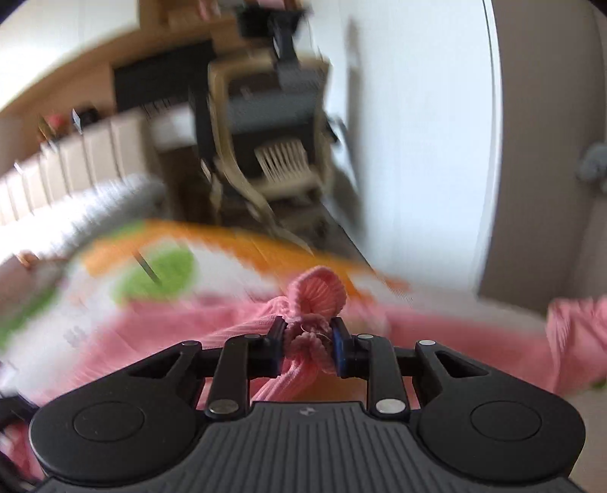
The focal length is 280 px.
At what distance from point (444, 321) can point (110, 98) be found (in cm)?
208.7

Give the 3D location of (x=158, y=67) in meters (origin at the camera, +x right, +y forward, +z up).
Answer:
(-0.925, 1.267, 1.153)

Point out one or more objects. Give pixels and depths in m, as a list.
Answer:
- ruffled pink cuff [318, 296]: 0.138 m

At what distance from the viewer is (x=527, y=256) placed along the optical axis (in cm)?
52.6

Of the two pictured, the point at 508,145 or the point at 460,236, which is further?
the point at 460,236

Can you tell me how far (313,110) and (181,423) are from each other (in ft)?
3.682

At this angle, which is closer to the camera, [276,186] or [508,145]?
[508,145]

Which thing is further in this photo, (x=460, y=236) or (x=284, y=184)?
(x=284, y=184)

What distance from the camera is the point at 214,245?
1.290 ft

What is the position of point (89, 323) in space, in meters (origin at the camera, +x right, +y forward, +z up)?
(-0.278, 0.270, -0.087)

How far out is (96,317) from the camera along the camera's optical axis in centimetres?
28.1

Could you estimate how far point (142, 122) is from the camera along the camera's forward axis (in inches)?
43.51

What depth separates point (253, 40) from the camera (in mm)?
731

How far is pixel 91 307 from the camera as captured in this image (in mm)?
302

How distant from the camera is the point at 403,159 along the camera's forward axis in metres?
0.740

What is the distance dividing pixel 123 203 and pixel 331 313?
1.002 m

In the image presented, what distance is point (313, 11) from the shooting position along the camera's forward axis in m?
1.057

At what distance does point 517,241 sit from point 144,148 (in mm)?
1517
